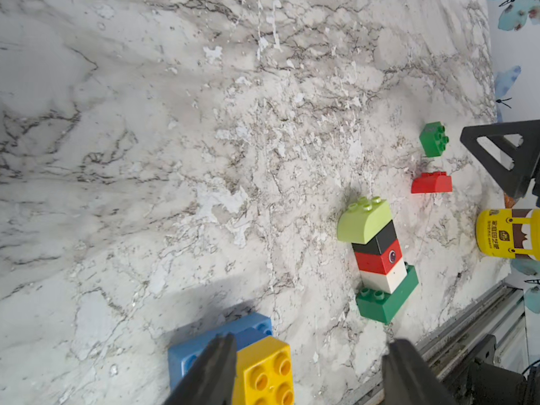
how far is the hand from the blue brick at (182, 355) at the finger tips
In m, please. about 0.129 metres
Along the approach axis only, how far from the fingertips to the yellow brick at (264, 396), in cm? about 4.2 centimetres
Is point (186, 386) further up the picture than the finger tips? no
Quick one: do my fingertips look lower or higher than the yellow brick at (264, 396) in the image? higher
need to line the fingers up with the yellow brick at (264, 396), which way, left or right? left
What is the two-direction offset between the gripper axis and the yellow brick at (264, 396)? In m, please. left by 0.022 metres, down by 0.094 metres
